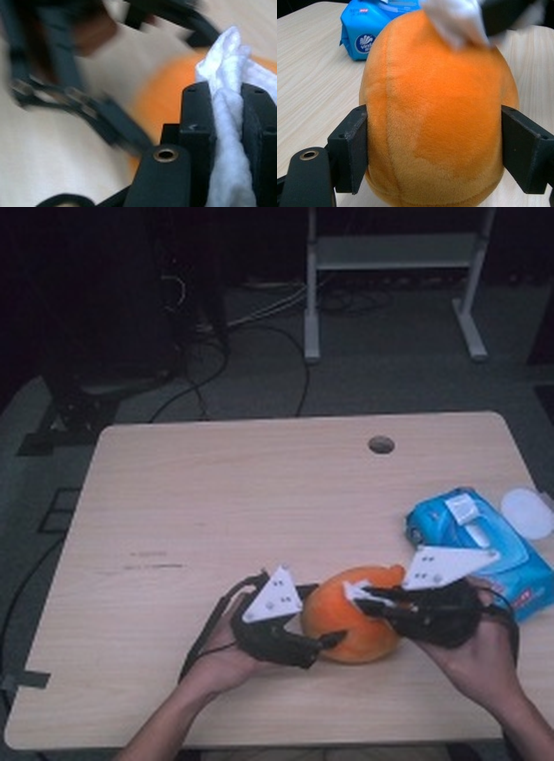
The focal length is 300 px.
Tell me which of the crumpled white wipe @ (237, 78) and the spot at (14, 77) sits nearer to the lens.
The crumpled white wipe @ (237, 78).
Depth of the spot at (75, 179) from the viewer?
Roughly 9.2 inches.
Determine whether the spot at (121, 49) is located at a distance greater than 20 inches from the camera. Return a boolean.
False
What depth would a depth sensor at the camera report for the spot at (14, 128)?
Roughly 10.5 inches.
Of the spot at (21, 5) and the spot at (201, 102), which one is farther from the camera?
The spot at (21, 5).
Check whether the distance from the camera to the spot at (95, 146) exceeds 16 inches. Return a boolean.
False
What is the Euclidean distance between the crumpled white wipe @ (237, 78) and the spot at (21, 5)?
Roughly 4.4 inches.
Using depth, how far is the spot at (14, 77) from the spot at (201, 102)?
Roughly 3.5 inches.
